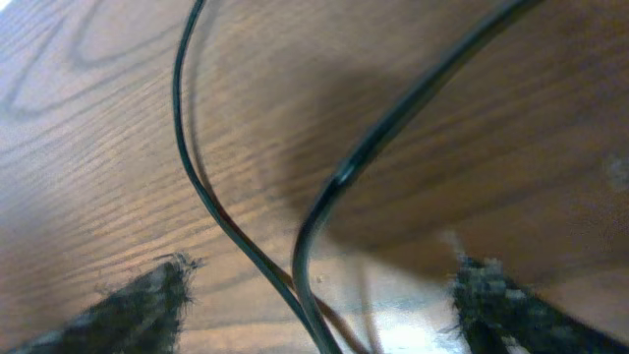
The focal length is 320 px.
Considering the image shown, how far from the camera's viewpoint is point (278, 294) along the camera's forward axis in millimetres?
155

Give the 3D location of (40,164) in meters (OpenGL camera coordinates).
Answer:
(-0.210, 0.008, -0.245)

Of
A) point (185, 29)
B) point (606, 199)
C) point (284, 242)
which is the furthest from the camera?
point (185, 29)

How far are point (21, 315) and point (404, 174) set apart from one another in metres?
0.291

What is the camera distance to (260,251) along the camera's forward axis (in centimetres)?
16.2

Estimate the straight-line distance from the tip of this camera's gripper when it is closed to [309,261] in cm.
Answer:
5.6

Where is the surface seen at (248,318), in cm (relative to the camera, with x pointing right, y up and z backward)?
(-3.2, -7.2, -16.0)

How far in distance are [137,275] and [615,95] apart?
0.808 ft

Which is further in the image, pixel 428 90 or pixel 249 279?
pixel 249 279

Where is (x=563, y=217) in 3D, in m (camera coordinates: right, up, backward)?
(0.091, -0.015, -0.114)

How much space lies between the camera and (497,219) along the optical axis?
122 mm

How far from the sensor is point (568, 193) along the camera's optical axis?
115 millimetres

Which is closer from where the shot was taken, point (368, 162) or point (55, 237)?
point (368, 162)

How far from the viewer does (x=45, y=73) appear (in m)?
0.256

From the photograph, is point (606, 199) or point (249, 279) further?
point (249, 279)

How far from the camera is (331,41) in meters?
0.159

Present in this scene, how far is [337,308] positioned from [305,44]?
0.426ft

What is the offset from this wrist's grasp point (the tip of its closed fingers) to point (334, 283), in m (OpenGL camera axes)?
(0.011, -0.014, -0.050)

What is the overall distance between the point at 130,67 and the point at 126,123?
0.130 ft

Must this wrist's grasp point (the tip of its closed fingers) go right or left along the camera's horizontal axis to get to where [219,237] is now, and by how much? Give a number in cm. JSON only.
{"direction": "left", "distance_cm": 4.9}

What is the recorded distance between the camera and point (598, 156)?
113 mm

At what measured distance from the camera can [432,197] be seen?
133mm

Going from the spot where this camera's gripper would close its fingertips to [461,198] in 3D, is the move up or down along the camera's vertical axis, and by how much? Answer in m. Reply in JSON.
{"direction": "up", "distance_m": 0.026}

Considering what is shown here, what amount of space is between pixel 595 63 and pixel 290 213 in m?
0.136

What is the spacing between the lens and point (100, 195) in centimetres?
21.4

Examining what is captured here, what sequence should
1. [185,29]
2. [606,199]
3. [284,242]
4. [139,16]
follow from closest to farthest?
[606,199] < [284,242] < [185,29] < [139,16]

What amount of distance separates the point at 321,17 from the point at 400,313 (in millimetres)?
145
